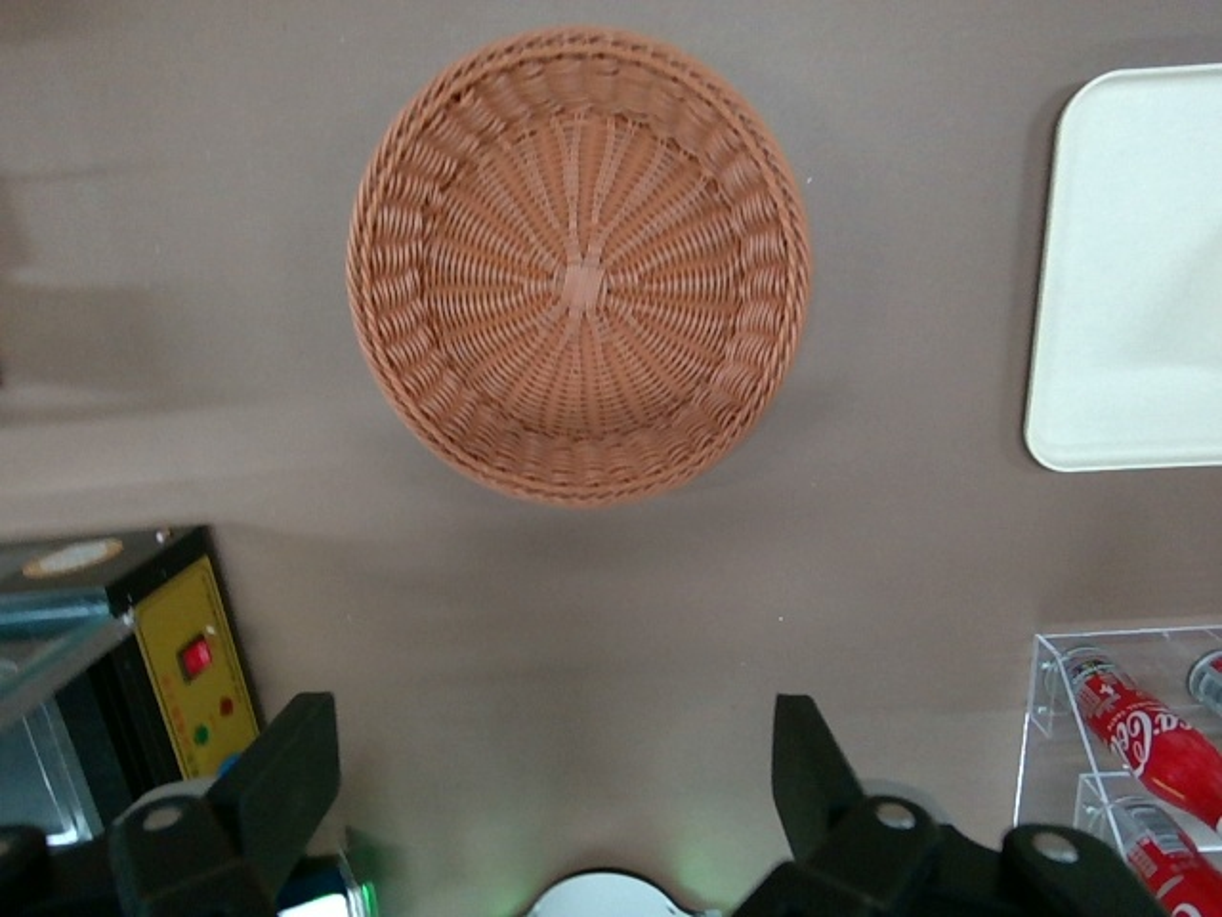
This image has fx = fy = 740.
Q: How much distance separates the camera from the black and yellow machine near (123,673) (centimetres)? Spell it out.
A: forty-seven centimetres
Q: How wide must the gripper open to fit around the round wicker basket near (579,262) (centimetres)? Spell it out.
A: twenty-nine centimetres
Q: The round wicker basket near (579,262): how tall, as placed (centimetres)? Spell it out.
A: five centimetres
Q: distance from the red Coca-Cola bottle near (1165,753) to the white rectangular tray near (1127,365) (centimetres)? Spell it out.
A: twenty-six centimetres
